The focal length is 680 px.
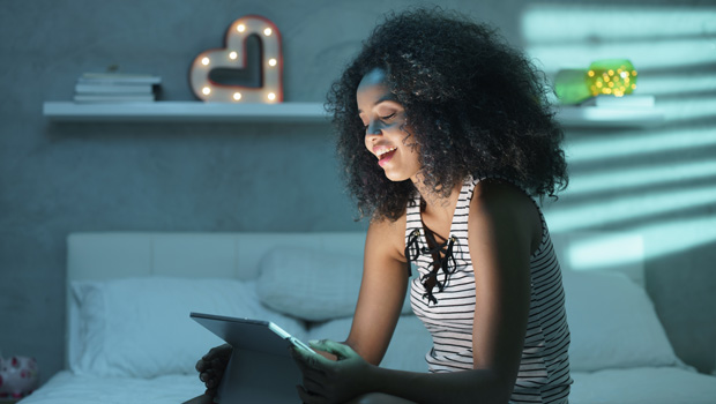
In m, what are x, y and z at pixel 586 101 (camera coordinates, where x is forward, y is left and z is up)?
(2.91, -0.97, 0.43)

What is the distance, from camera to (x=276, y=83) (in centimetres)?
274

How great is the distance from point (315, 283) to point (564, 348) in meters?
1.16

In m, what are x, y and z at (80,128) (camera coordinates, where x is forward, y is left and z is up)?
(2.75, 1.12, 0.30)

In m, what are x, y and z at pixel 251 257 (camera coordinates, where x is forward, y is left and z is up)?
(2.71, 0.42, -0.22)

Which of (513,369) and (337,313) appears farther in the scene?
(337,313)

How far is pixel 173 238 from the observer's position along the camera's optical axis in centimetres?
269

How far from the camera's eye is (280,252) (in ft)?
8.23

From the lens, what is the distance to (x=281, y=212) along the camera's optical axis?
2.84 m

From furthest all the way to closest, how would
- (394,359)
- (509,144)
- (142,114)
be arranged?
(142,114) → (394,359) → (509,144)

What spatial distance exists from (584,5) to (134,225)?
2161mm

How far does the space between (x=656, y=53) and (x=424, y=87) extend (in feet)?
7.12

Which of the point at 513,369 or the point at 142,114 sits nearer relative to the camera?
the point at 513,369

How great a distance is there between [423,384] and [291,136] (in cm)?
191

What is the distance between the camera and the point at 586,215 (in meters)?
3.00

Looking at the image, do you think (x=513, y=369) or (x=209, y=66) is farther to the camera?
(x=209, y=66)

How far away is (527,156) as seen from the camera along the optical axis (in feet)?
4.48

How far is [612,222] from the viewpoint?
3.02 m

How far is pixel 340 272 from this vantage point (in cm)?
243

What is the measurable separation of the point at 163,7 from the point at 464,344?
6.79 ft

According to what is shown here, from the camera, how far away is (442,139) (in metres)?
1.32

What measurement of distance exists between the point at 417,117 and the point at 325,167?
1.53 m

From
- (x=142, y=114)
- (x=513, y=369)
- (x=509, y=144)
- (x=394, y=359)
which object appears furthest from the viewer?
(x=142, y=114)
